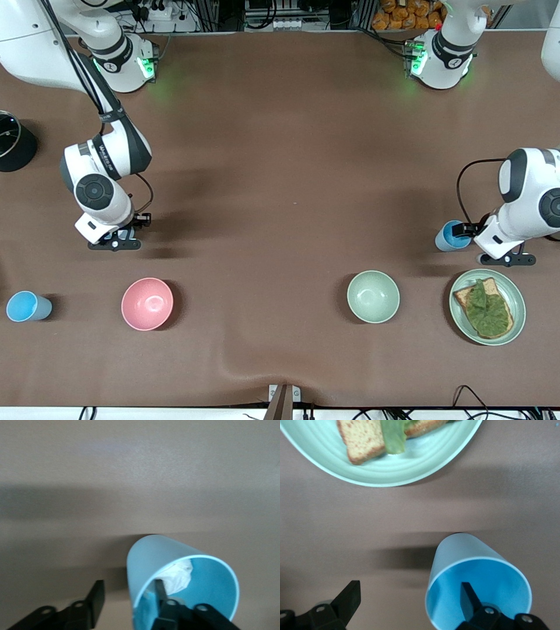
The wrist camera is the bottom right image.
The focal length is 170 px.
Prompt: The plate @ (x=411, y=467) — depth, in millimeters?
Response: about 168 mm

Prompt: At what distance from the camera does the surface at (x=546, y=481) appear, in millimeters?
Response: about 175 mm

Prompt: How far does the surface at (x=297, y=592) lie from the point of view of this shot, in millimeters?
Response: about 233 mm

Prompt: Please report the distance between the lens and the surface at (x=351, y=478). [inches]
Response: about 6.3 in

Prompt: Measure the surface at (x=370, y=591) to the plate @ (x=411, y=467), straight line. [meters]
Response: about 0.167 m

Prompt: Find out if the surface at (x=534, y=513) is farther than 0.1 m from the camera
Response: yep

